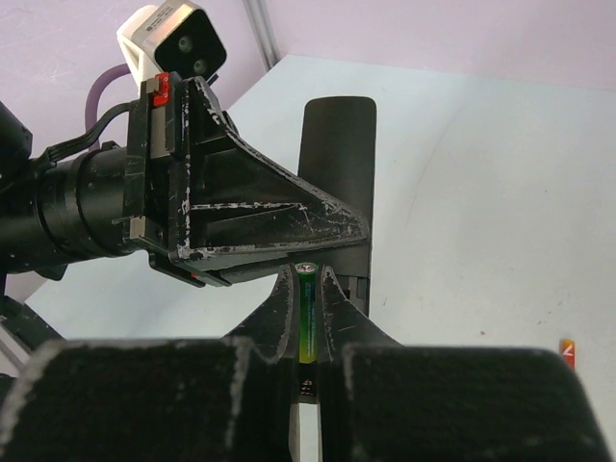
Tell me by how much point x=128, y=282 is farther from the camera than point x=394, y=275.
[A] 7.2 inches [B] 3.3 inches [C] 33.7 inches [D] 15.6 inches
[B]
How far is point x=448, y=276 from me, looking through this camera?
[A] 16.9 inches [B] 9.7 inches [C] 29.5 inches [D] 5.5 inches
[A]
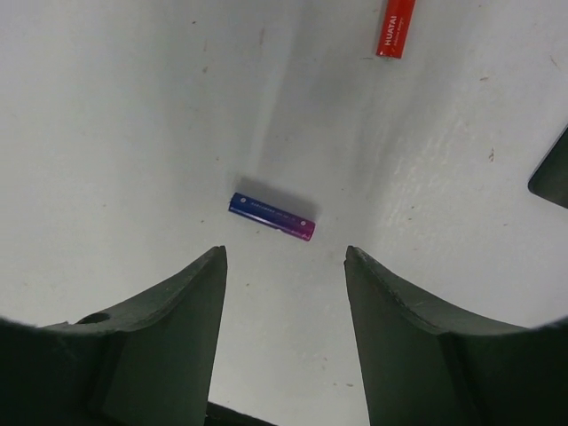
How far is point x=437, y=397 from me, looking through this camera?
[A] 1.3 inches [B] 2.5 inches
[B]
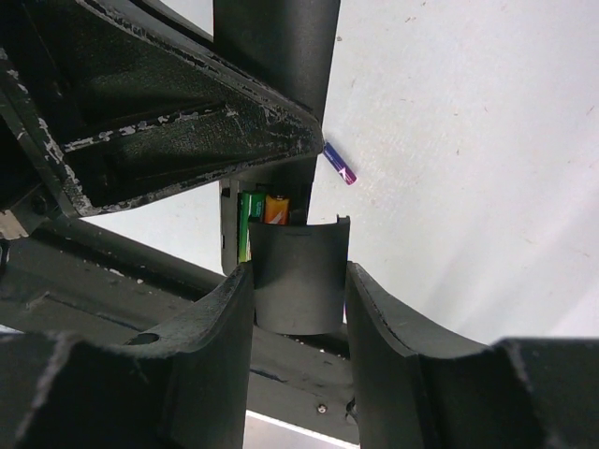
How far is point x=153, y=309 from me, looking through this camera?
[A] 15.5 inches [B] 9.7 inches
[A]
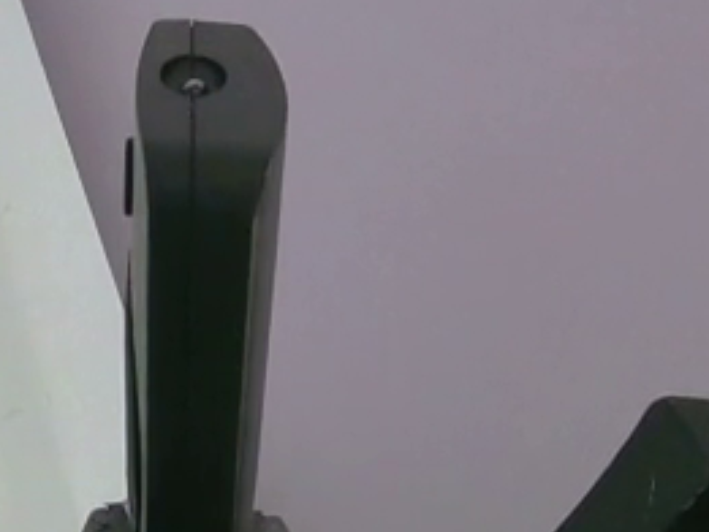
How far is point x=536, y=232 from me, looking through this camera?
[A] 30.6 inches [B] 18.4 inches [C] 50.8 inches
[A]
